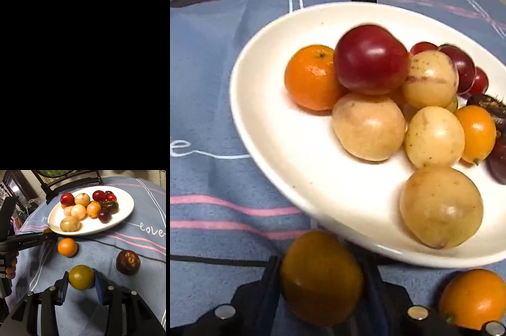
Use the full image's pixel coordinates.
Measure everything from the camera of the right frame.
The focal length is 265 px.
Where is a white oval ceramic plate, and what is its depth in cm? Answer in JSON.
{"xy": [273, 137], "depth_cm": 14.7}
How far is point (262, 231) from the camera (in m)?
0.140
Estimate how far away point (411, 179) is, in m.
0.130
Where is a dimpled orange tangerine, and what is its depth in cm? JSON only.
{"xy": [312, 77], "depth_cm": 14.7}
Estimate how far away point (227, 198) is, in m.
0.143
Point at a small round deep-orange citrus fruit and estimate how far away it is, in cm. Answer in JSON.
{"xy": [321, 279], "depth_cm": 9.8}
